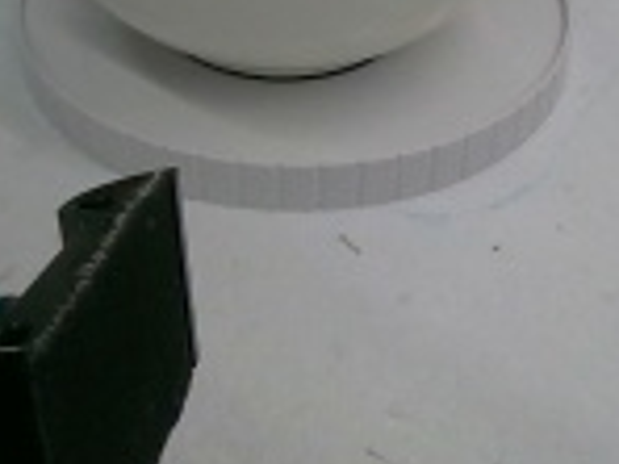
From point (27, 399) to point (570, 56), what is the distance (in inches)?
9.60

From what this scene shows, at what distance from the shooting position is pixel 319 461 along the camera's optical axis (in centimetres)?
18.4

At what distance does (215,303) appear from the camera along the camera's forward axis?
215mm

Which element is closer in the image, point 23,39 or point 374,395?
point 374,395

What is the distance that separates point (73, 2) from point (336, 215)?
10.9 centimetres

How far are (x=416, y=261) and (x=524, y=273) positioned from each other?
0.03 m

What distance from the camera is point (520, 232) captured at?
0.23 metres

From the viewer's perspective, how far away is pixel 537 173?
0.809 ft

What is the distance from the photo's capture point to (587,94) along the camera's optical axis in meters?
0.27

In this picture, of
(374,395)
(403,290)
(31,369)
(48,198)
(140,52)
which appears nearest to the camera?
(31,369)

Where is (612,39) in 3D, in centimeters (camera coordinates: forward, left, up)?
(29.3, -10.0, 6.3)

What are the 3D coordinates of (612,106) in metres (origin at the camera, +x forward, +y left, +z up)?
(0.268, -0.092, 0.038)

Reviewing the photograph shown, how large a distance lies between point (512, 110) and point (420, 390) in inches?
3.54

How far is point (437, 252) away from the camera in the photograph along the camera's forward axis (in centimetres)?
22.6

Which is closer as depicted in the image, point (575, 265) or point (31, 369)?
point (31, 369)

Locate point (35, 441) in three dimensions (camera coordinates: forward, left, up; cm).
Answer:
(7.8, 2.3, -1.8)

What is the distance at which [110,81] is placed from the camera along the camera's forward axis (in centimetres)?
25.4

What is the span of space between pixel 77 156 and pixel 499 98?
0.12 meters

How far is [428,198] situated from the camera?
0.786 ft

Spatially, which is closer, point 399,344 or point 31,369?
point 31,369

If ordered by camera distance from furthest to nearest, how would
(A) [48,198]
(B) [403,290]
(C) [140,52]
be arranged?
(C) [140,52], (A) [48,198], (B) [403,290]

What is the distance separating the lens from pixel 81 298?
87 millimetres

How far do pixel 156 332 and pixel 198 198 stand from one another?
0.440 ft
